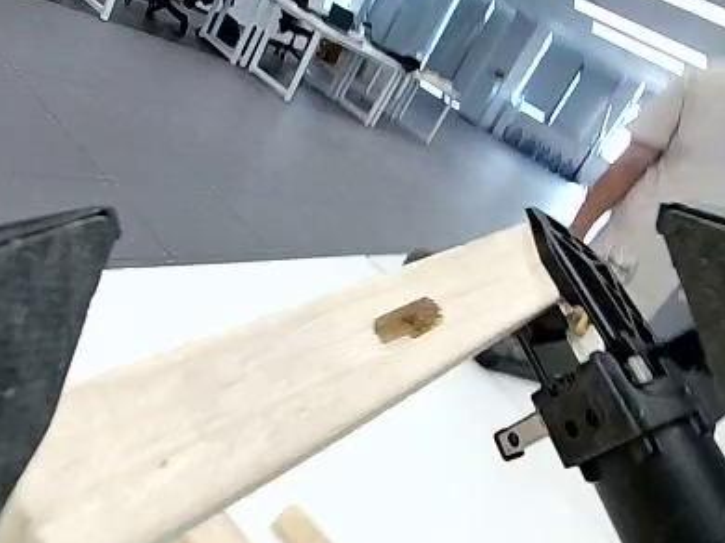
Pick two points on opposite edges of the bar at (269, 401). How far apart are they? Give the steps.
True size ~ 3.9 cm
Edges: (229, 331), (303, 460)
Size in the image = sqrt((303 - 229)**2 + (460 - 331)**2) = 149 px
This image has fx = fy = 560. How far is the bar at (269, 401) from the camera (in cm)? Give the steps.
Depth = focal length * true size / size in the image = 560 * 3.9 / 149 = 14.7 cm
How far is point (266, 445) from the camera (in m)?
0.138
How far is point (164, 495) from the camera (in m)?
0.121
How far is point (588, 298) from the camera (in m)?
0.238
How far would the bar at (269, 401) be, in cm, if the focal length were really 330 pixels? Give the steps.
Depth = focal length * true size / size in the image = 330 * 3.9 / 149 = 8.6 cm
